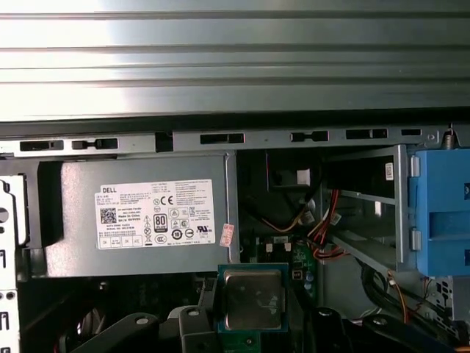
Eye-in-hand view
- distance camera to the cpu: 5.9 in.
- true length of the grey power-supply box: 4.5 in.
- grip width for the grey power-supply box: 3.0 in.
